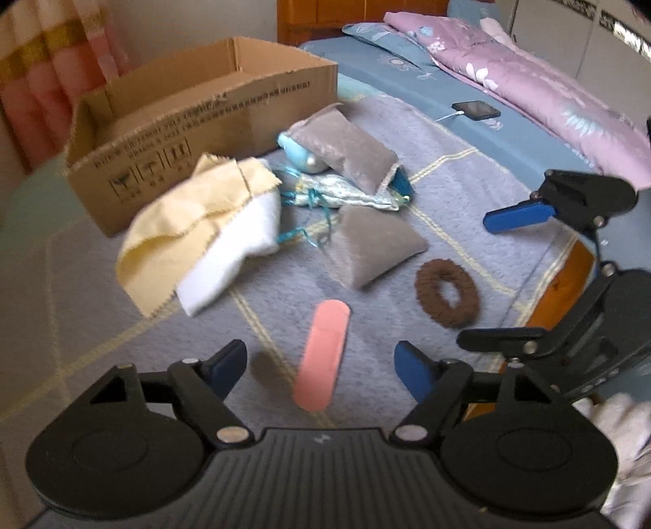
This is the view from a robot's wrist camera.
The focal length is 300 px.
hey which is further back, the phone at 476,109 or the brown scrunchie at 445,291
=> The phone is further.
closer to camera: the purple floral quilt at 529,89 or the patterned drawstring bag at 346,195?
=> Should be the patterned drawstring bag.
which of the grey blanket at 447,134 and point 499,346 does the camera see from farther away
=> The grey blanket at 447,134 is further.
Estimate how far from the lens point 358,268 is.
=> 17.8 cm, roughly.
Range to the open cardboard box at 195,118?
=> 19.6 cm, roughly.
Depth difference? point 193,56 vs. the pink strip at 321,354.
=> 16.1 cm.
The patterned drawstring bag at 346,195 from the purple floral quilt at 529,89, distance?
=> That's roughly 85.2 cm.
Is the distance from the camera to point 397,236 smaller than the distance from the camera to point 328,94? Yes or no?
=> yes
